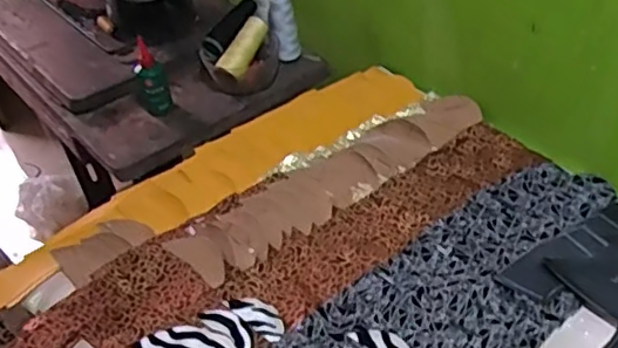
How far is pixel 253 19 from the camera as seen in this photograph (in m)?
1.11

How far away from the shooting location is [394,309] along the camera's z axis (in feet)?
2.36

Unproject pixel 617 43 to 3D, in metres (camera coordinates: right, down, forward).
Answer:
(0.339, -0.142, 0.743)

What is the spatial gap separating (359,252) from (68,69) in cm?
74.8

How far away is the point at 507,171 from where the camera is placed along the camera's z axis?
876 mm

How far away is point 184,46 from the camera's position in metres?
1.20

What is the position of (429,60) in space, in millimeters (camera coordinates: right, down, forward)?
(183, -169, 1030)

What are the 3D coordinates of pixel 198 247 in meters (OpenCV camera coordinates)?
(-0.132, 0.091, 0.832)

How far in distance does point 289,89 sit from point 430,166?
0.33 m

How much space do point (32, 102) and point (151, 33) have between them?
0.29 metres

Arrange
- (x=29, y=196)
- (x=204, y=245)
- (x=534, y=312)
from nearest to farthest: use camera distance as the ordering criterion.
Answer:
(x=534, y=312)
(x=204, y=245)
(x=29, y=196)

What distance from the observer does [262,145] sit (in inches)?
38.55

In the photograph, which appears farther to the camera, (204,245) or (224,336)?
(204,245)

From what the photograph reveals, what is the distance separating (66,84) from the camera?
4.234ft

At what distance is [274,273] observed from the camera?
791 mm

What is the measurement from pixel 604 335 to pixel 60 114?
90.7 cm

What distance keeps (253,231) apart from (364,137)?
0.22m

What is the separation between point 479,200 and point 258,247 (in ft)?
0.91

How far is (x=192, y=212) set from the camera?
2.877 feet

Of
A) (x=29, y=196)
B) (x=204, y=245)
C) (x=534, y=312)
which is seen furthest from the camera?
(x=29, y=196)

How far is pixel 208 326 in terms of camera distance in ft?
2.43

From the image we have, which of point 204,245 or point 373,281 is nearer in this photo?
point 373,281
